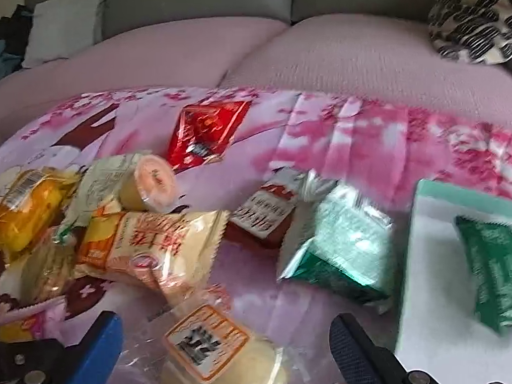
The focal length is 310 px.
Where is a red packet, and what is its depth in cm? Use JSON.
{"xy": [202, 137], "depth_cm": 24.7}
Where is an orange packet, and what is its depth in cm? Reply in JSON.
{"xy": [166, 253], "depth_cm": 16.6}
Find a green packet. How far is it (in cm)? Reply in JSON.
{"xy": [337, 244], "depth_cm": 14.2}
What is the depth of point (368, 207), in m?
0.159
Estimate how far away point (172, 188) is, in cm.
24.4
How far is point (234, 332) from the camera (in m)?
0.111
